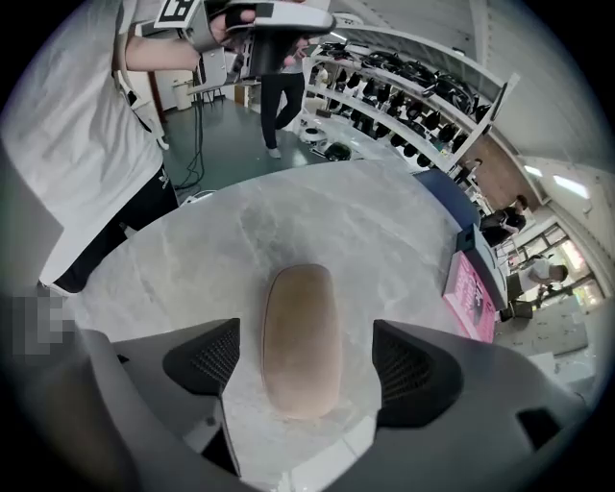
Prompt: Estimate, in the real 3D scene, the distance from the spot at pixel <183, 168> to the spot at pixel <179, 289>. Roughly is fine. Say it as you would aloud.
Response: One thousand eight hundred eighty millimetres.

Prompt: Estimate, in the real 3D scene, the distance from the spot at pixel <233, 222> to the spot at pixel <313, 140>. Roughly is fine. Say it as you would aloud.
Response: Two thousand one hundred seventy-eight millimetres.

Prompt: Estimate, in the real 3D scene, the distance from the spot at pixel <295, 151> to the spot at pixel <292, 258>. Roughly is fine. Say it as you would aloud.
Response: One thousand nine hundred forty-nine millimetres.

Prompt: The spot at pixel <295, 151> or the spot at pixel <233, 222>: which one is nearer the camera?
Response: The spot at pixel <233, 222>.

Prompt: Find out if the spot at pixel <183, 168> is farther than 510 millimetres from the camera
Response: Yep.

Prompt: Camera-to-spot at pixel <427, 208> range? Roughly is fine. Say it as you would aloud.
Response: Three hundred fifty-six millimetres.

